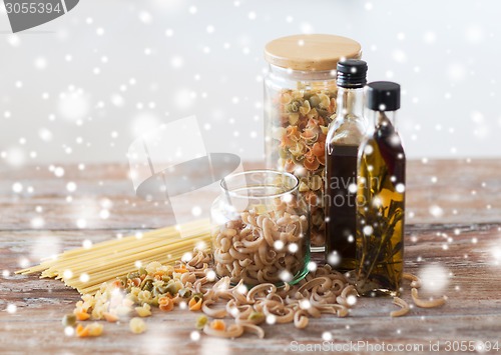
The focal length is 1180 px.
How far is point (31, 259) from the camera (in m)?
1.442
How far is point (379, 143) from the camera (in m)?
1.275
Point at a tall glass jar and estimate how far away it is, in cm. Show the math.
Position in the image: (303, 113)
Edges: (305, 35), (313, 249)
Size in pixels = √((313 − 305)² + (249 − 35)²) = 214 px
Actual size ≈ 25.1 cm
Distance from the camera = focal length × actual size ÷ size in pixels = 1180 × 25.1 ÷ 214 = 138.4 cm
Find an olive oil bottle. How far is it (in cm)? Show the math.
Position in the image: (380, 197)
Edges: (378, 295), (382, 81)
Size in pixels = √((382 − 378)² + (295 − 81)²) = 214 px
Actual size ≈ 23.4 cm
Distance from the camera = focal length × actual size ÷ size in pixels = 1180 × 23.4 ÷ 214 = 129.0 cm
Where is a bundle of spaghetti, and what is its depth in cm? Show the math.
Position in the image: (122, 256)
Edges: (16, 272), (208, 234)
Size in pixels = √((208 − 16)² + (272 − 234)²) = 196 px
Actual size ≈ 23.8 cm
Distance from the camera = focal length × actual size ÷ size in pixels = 1180 × 23.8 ÷ 196 = 143.3 cm
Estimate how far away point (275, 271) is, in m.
1.332
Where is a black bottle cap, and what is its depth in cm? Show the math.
Position in the image: (383, 96)
Edges: (366, 94), (399, 97)
Size in pixels = √((399 − 366)² + (97 − 94)²) = 33 px
Actual size ≈ 3.5 cm
Distance from the camera = focal length × actual size ÷ size in pixels = 1180 × 3.5 ÷ 33 = 125.2 cm
